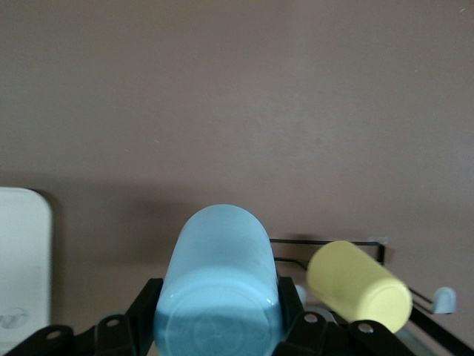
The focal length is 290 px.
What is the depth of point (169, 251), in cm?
39.0
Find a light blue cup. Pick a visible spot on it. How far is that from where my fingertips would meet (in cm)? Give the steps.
Where the fingertips would meet: at (221, 289), depth ≈ 16.4 cm
Light blue cup: at (218, 308), depth ≈ 12.0 cm
Forward = object depth - fingertip depth = 12.0 - 16.4 = -4.4 cm
Right of the fingertips ≈ 0.1 cm
Down from the fingertips ≈ -0.9 cm
Total distance = √(forward² + right² + down²) = √((-4.4)² + 0.1² + (-0.9)²) = 4.5 cm
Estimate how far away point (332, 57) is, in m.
0.395
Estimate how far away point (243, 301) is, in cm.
12.0
